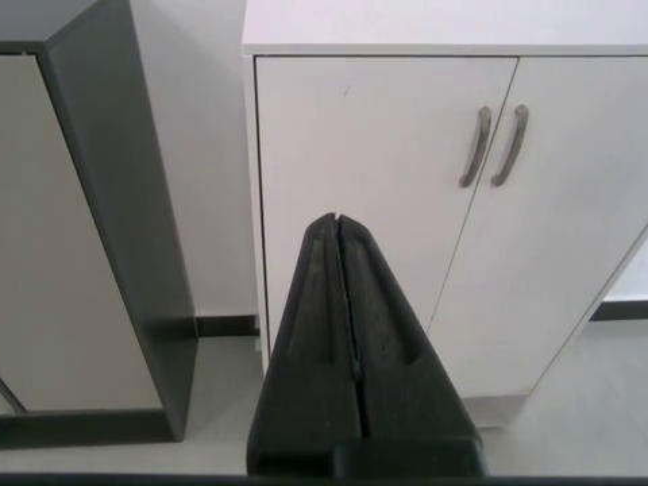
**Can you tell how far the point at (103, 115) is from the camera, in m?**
Approximately 0.489m.

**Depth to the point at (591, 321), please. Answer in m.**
Roughly 1.104m from the viewpoint.

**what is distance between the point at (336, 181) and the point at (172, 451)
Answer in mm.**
Roughly 672mm in a straight line.

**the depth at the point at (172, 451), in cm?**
About 83.4cm.

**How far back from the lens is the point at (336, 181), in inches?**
The point at (336, 181) sits about 18.8in away.

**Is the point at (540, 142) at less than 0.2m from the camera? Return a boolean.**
false

